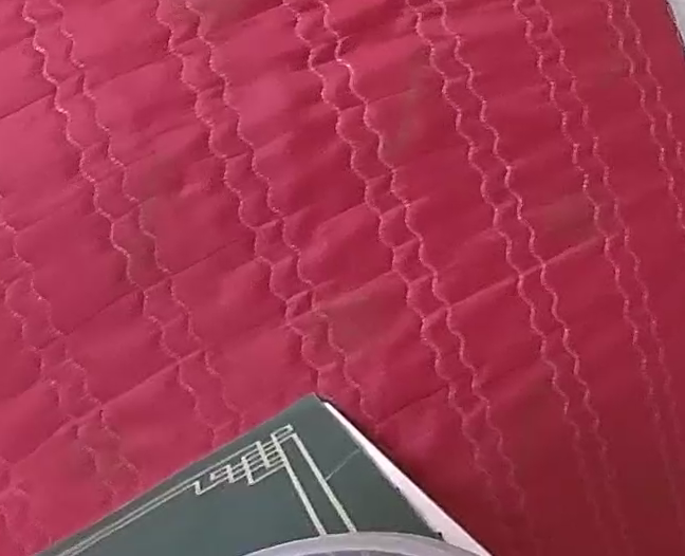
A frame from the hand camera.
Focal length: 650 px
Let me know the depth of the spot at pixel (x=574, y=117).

58.2 cm.

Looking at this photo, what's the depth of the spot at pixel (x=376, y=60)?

53.9 cm.

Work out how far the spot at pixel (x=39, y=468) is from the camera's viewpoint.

48.7 cm.

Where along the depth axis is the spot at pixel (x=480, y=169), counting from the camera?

56.3 cm.

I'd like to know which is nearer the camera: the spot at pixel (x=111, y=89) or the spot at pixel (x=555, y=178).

The spot at pixel (x=111, y=89).

